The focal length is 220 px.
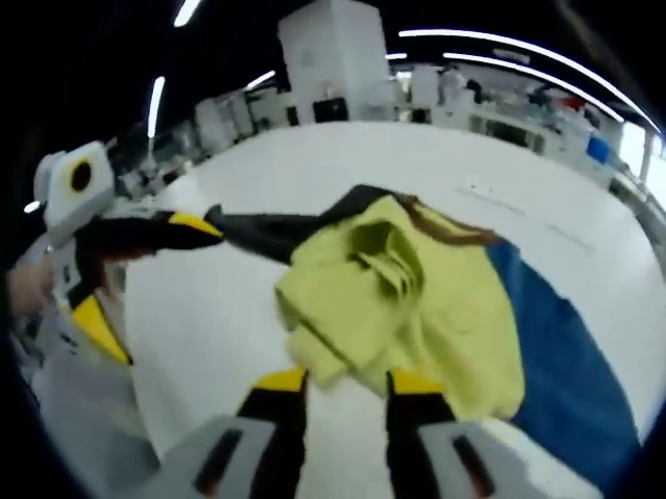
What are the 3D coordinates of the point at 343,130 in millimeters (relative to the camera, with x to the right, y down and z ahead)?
(7, -608, 830)

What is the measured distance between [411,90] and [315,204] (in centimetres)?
227.3

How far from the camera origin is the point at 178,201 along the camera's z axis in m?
0.625

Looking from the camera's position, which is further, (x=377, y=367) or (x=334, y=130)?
(x=334, y=130)

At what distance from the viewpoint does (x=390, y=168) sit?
0.424m

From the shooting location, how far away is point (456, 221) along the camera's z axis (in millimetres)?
265

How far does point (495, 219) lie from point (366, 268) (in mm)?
228

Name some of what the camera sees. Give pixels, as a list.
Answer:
- blue template (567,353)

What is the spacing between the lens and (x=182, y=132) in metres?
3.320

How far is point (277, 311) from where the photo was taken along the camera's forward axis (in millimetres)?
215

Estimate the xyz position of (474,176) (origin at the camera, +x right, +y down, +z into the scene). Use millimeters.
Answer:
(274, -191, 367)

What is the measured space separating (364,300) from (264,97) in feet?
19.158

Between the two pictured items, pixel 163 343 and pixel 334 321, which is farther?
pixel 163 343

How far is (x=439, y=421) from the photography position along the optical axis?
61 millimetres

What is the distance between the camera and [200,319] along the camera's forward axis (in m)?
0.222

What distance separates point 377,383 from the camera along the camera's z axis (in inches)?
5.68

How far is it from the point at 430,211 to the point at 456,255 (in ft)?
0.286

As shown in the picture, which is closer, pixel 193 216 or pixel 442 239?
pixel 193 216
